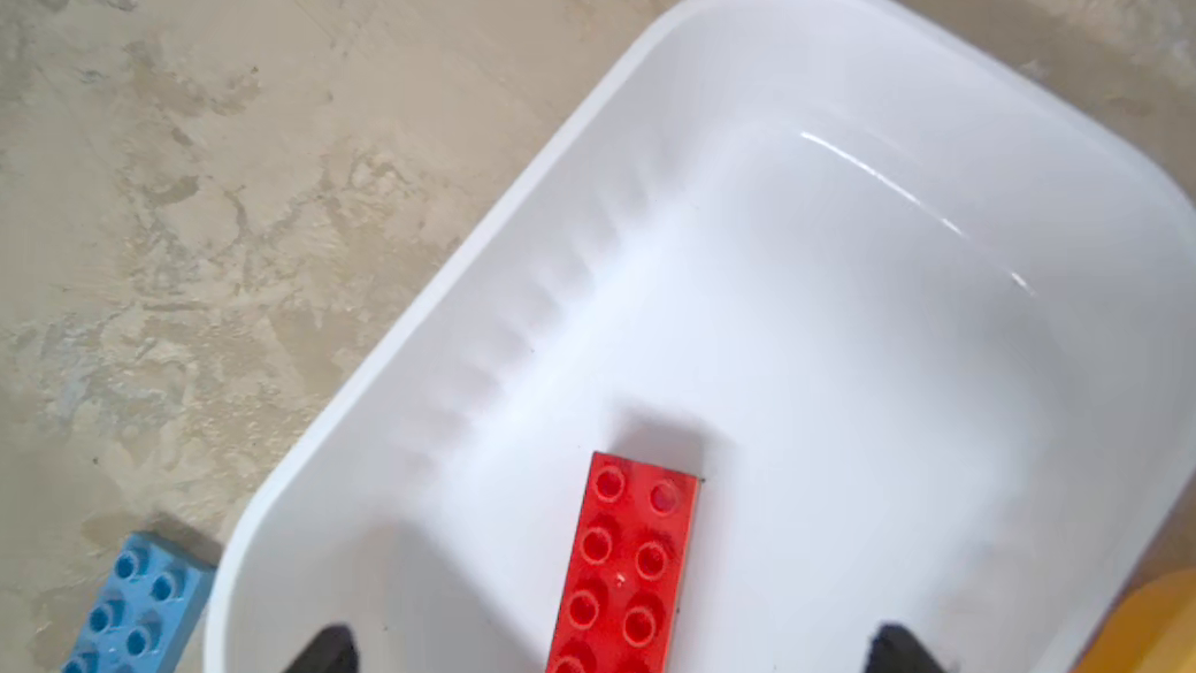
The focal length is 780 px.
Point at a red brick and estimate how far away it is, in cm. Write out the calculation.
Location: (618, 590)
Endpoints: (566, 580), (676, 603)
Size in the image = √((676 - 566)² + (603 - 580)²) = 112 px
Physical size ≈ 3.1 cm
Distance from the camera = focal length · physical size / size in the image = 780 · 3.1 / 112 = 21.6 cm
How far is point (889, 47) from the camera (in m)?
0.219
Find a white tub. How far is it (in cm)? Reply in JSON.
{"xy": [897, 282], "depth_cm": 24.8}
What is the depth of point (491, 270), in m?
0.217
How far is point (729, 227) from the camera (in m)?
0.264
